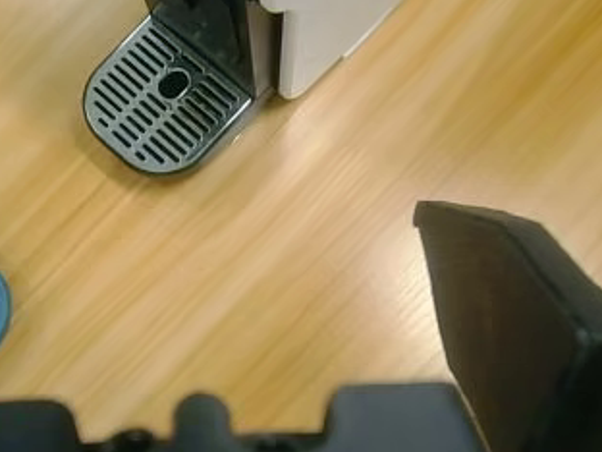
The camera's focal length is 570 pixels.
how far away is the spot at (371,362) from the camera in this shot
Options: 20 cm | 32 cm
32 cm
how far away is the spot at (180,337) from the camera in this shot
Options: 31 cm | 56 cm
31 cm
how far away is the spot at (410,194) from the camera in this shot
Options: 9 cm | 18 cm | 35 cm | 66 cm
35 cm
